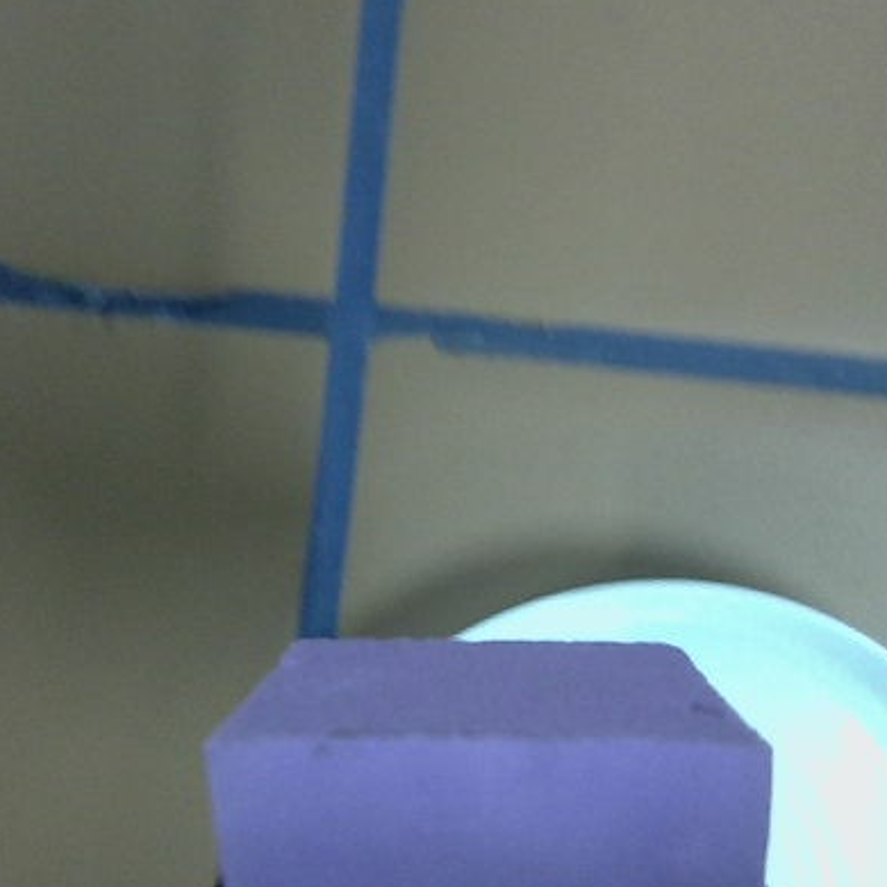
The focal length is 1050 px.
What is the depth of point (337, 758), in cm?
11.6
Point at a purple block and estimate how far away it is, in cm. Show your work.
Pixel: (476, 833)
Edges: (219, 833), (765, 833)
Span in pixels = 765 - 219 = 546 px
Real span: about 6.0 cm
Distance from the camera = focal length * real span / span in pixels = 1050 * 6.0 / 546 = 11.5 cm
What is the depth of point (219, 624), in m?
0.27
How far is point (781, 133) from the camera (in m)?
0.26
